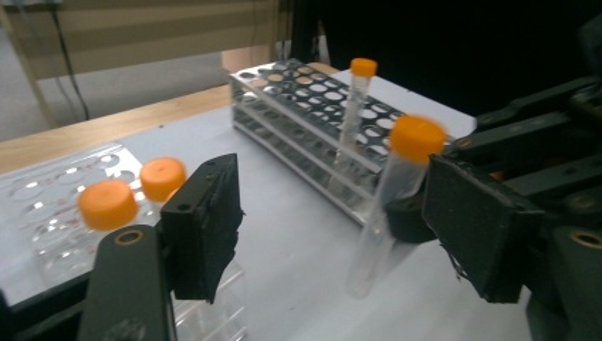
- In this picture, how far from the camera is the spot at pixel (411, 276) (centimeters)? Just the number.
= 25.1
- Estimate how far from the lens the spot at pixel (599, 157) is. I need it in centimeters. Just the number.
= 11.8
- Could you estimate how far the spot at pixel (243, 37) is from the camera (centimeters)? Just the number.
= 164.4
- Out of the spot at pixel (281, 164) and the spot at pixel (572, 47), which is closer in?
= spot at pixel (281, 164)
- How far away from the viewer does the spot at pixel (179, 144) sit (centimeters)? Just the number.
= 36.4
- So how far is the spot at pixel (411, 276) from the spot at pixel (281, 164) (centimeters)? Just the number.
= 17.8
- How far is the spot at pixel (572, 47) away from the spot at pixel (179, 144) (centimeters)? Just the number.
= 98.8
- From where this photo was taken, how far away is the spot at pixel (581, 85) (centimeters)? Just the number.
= 14.6
